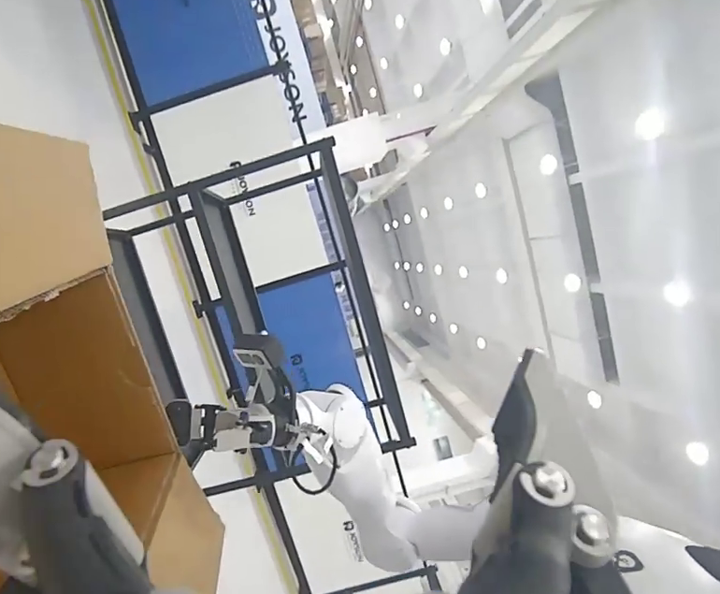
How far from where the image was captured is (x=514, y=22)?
15.999ft

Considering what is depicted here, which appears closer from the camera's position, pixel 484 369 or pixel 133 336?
pixel 133 336

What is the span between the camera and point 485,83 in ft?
17.259

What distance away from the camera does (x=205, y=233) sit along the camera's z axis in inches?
42.07

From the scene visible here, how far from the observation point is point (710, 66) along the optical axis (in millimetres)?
3847

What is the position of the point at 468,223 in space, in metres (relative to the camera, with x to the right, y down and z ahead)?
(1.501, -1.017, 6.550)

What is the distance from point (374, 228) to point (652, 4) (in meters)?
3.926

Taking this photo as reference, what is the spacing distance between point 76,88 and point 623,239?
4838 mm

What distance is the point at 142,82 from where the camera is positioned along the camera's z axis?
2944 mm

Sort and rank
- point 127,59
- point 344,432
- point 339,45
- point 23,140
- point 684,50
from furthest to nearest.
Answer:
point 339,45
point 684,50
point 127,59
point 344,432
point 23,140

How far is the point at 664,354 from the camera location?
15.020 feet

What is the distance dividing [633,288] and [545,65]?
100.69 inches

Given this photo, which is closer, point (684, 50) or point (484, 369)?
point (684, 50)

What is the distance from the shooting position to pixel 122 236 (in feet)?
4.379

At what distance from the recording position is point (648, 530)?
1.571ft

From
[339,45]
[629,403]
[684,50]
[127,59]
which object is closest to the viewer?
[127,59]

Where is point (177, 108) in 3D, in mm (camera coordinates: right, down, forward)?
(-1236, -1288, 2998)

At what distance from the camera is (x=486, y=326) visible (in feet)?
21.944

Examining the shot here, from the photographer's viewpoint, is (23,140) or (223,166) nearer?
(23,140)

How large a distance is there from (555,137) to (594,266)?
1.455 meters

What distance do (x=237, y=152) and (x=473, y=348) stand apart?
4968mm

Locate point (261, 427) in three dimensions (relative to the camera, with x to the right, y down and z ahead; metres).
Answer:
(-0.116, 0.155, 0.512)

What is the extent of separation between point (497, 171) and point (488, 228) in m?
0.749
